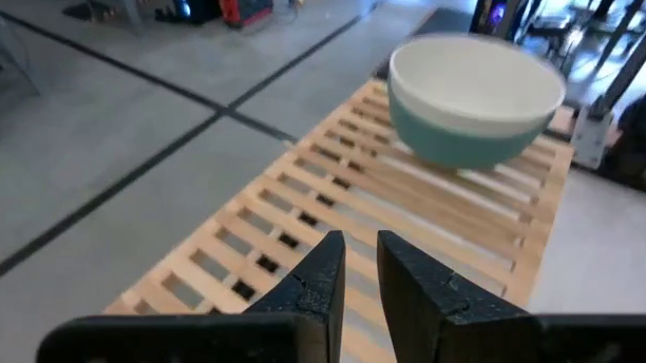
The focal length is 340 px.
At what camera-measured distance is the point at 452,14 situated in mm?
3180

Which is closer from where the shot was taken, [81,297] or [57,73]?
[81,297]

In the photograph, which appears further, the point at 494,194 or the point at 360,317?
the point at 494,194

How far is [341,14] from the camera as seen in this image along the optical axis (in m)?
3.237

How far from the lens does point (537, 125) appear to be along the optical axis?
261 mm

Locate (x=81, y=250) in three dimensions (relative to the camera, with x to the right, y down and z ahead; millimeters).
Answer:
(-1026, 295, 1456)

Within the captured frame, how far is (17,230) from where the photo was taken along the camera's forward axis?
5.040ft

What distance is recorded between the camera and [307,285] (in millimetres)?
69

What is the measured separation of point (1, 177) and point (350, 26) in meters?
2.651

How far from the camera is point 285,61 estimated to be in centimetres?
258.0

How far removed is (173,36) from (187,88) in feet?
2.990

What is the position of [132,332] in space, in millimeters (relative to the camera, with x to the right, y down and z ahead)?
(-20, 16, 35)

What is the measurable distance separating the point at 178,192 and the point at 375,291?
1.587 meters

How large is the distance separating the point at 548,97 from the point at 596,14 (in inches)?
129.83

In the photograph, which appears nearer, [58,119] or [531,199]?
[531,199]

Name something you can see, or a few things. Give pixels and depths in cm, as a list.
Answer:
- dark green bowl (462, 139): 27.0 cm

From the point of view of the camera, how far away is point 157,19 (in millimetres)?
3192

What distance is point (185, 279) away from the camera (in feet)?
0.859
